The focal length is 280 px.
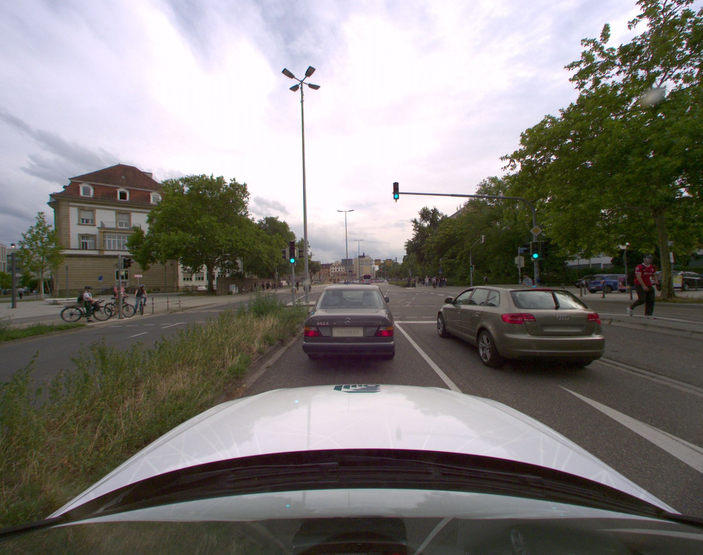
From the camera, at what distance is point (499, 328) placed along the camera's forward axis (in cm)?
461

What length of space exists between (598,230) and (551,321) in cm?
1859

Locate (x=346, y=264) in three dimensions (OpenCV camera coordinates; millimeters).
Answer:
(-734, -2029, 44336)

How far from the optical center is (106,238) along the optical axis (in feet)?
143

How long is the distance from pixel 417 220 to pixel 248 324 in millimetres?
67825

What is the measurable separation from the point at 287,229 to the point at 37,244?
45.8 m

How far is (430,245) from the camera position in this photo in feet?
171

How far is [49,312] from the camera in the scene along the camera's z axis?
17143mm

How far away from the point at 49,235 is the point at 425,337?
42.6 metres

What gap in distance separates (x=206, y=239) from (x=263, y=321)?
31.3 m

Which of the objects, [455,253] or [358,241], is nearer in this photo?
[455,253]

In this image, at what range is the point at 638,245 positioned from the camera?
54.1ft

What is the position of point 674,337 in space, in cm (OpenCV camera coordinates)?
(748, 138, 645)

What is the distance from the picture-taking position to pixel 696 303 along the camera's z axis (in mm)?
10958

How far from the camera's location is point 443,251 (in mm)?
56095

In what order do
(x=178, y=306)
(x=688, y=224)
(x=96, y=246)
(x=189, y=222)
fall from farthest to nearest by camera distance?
1. (x=96, y=246)
2. (x=189, y=222)
3. (x=178, y=306)
4. (x=688, y=224)

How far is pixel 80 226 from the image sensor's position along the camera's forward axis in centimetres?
4389

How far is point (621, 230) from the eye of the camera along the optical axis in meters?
16.9

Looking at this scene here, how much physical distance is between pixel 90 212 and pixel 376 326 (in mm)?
58791

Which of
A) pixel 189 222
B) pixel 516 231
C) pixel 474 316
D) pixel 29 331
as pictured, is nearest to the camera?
pixel 474 316

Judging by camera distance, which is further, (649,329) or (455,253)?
(455,253)

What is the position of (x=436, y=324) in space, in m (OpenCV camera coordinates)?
(2.85, 1.57, 9.44)

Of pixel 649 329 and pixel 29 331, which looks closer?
pixel 649 329
